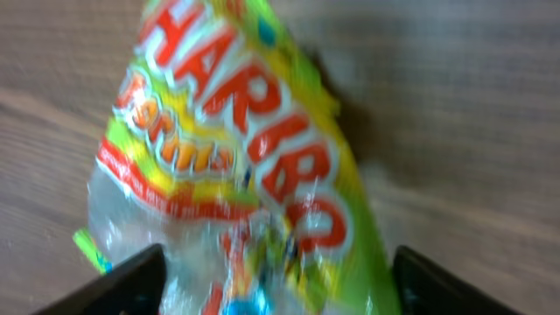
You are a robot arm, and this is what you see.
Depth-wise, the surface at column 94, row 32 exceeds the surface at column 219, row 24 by 5.1 cm.
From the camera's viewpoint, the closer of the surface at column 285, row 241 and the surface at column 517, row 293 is the surface at column 285, row 241.
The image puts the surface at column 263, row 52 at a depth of 8.1 cm.
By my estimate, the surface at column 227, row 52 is 7.8 cm from the camera.
